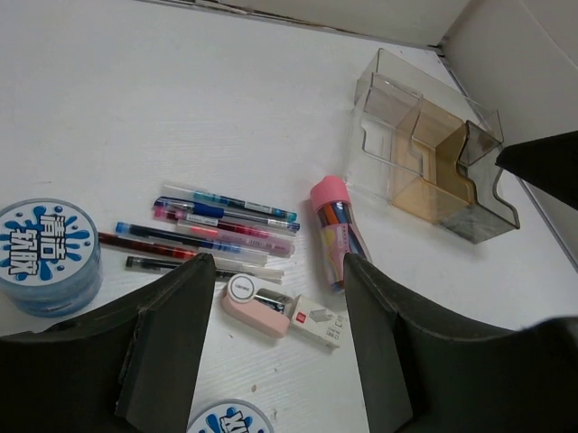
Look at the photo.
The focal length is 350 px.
Which is the more distant of the pens located at <219, 224> and point <196, 288>?
Answer: The pens located at <219, 224> is deeper.
Which is the more distant of point <531, 266> and the stapler located at <260, 302>?
Answer: Point <531, 266> is deeper.
Which is the more distant of point <274, 316> and point <83, 388>?
Answer: Point <274, 316> is deeper.
